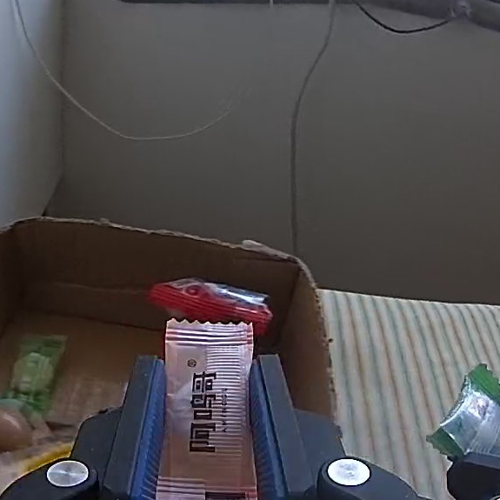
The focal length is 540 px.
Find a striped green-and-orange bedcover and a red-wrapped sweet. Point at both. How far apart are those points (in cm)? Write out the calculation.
Striped green-and-orange bedcover: pixel (400, 343), depth ≈ 30.9 cm
Red-wrapped sweet: pixel (209, 301), depth ≈ 23.3 cm
Offset in the image plane ≈ 12.4 cm
Depth offset = 30.9 − 23.3 = 7.6 cm
Total distance = √(offset in the image plane² + depth offset²) = √(12.4² + 7.6²) = 14.5 cm
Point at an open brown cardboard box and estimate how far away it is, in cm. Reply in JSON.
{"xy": [309, 299], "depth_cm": 24.9}
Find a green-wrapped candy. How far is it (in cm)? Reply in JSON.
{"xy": [35, 370], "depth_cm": 24.6}
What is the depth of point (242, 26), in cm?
57.4
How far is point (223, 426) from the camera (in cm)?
11.4
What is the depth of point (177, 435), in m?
0.113
